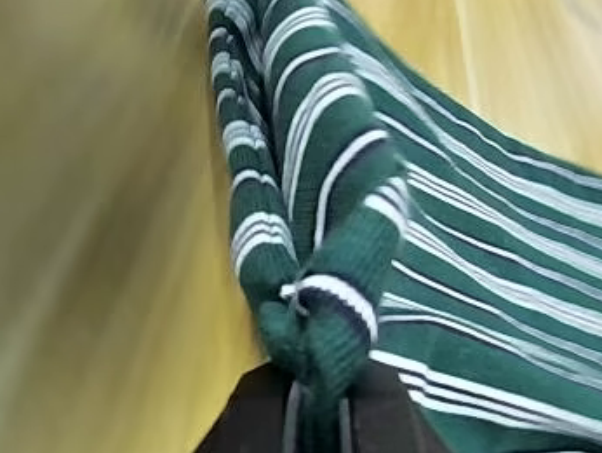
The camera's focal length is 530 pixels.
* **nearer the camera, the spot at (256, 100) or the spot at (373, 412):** the spot at (373, 412)
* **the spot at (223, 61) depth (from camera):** 0.189 meters
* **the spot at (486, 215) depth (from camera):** 0.232 meters
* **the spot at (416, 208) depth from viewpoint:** 0.204 meters
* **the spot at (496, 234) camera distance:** 0.227 meters
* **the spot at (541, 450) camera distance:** 0.148 meters
